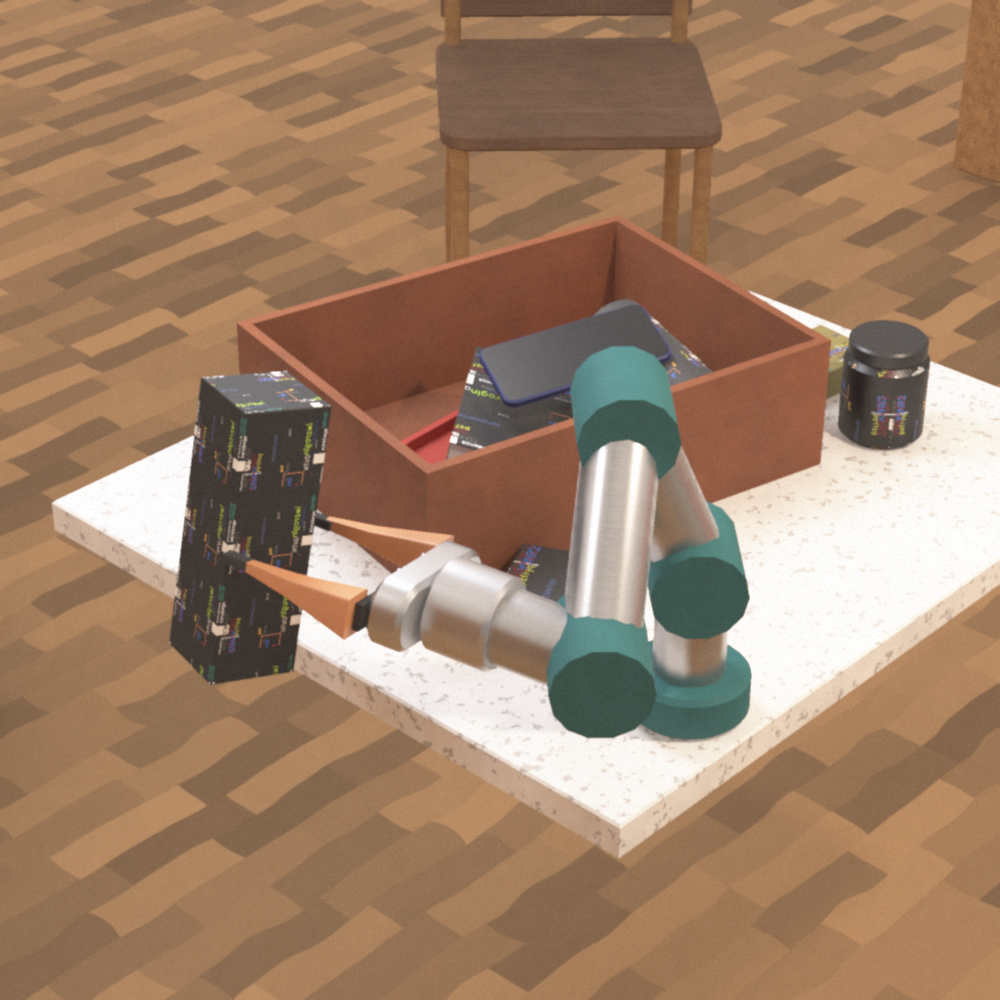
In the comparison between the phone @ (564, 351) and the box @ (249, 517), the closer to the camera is the box.
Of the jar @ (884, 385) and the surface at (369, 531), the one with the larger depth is the jar @ (884, 385).
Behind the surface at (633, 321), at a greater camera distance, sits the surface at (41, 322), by 2.12 m.
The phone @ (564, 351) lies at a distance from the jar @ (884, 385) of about 0.28 m.
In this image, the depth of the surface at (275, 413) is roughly 1.63 m.
